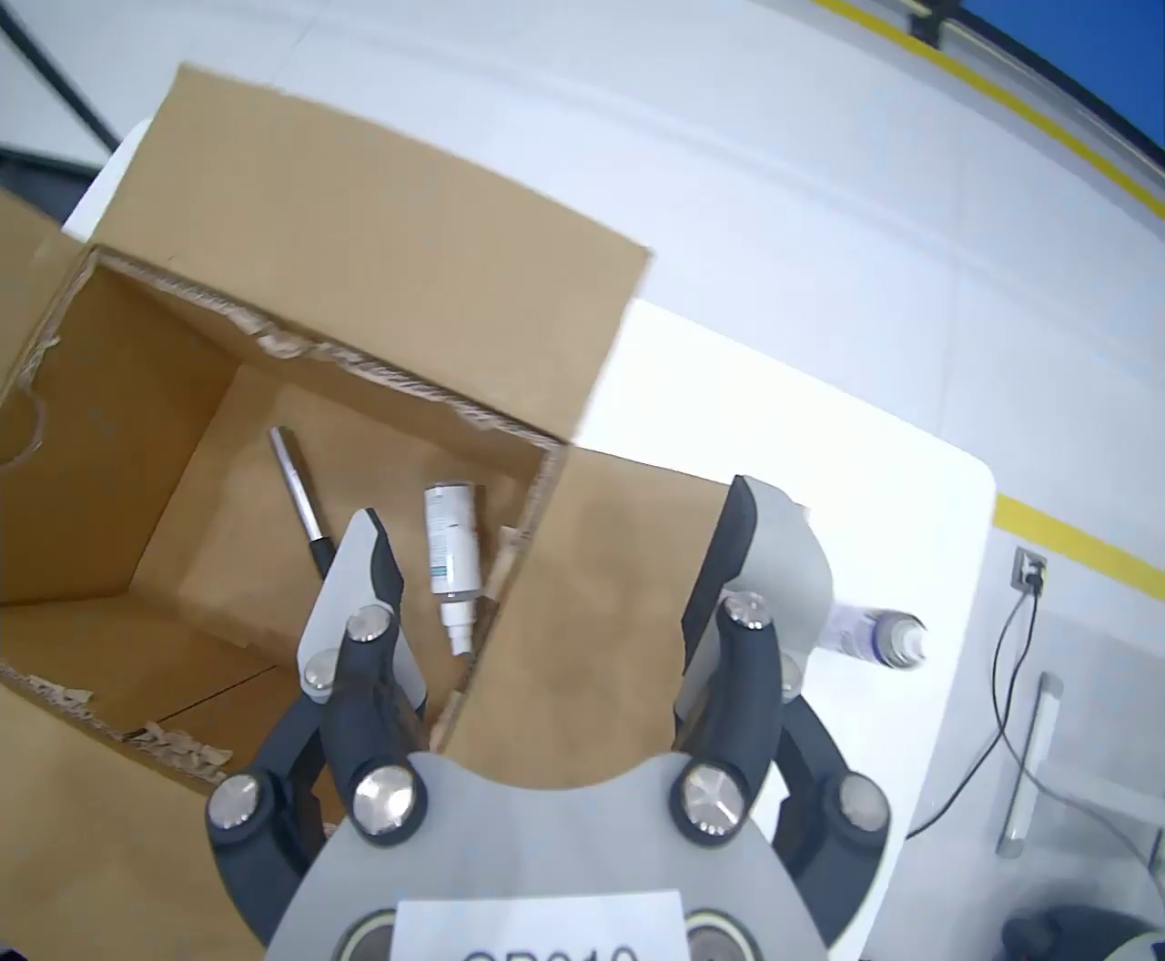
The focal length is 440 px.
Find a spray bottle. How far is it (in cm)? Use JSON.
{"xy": [450, 547], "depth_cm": 34.1}
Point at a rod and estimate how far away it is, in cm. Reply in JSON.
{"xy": [299, 497], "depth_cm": 35.8}
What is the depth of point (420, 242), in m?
0.242
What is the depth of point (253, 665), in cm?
32.8
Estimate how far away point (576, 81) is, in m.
1.276
